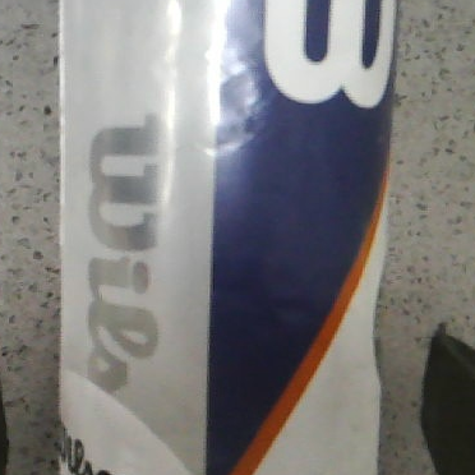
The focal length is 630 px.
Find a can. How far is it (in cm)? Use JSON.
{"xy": [220, 247], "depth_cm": 10.5}
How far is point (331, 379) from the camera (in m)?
0.116
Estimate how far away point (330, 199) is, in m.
0.110
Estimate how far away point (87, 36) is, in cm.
10.9
